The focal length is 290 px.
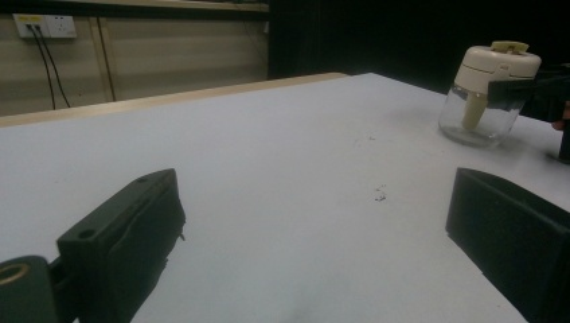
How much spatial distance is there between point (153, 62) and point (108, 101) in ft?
0.94

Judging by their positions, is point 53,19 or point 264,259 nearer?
point 264,259

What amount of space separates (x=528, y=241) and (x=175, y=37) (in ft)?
5.36

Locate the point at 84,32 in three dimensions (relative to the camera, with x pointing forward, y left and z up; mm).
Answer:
(1193, 829, 531)

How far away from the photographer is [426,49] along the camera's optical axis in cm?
80.0

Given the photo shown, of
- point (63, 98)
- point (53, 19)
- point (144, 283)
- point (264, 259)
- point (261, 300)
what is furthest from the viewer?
point (63, 98)

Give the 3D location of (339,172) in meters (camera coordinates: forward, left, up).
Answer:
(0.298, -0.055, -0.011)

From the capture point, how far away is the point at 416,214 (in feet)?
0.83

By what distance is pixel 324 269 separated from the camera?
193 millimetres

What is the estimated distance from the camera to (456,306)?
0.18 meters

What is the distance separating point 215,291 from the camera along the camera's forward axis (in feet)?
0.56

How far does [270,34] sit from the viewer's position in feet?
5.49

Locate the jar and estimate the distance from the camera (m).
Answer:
(475, 109), 0.361 m

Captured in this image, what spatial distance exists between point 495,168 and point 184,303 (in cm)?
35.7

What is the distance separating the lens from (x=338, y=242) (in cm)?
21.4

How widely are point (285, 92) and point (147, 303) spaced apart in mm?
399

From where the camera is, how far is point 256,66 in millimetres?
1825

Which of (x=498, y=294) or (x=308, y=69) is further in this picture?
(x=308, y=69)
